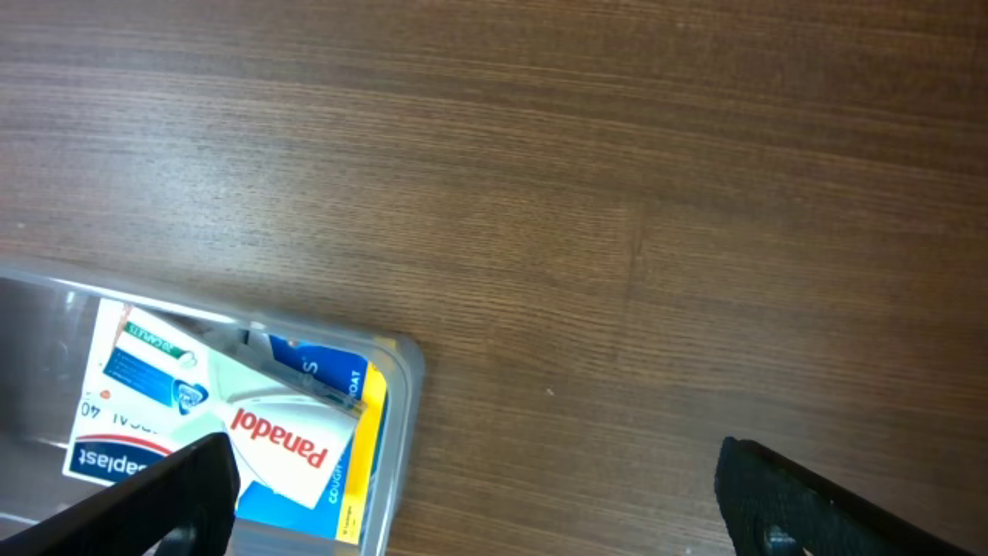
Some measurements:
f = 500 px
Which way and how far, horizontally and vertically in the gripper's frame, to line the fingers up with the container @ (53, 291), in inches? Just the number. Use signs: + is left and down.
[10.8, 2.6]

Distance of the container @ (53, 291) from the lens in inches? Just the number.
12.2

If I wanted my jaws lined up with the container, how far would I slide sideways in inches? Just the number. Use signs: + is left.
10.8

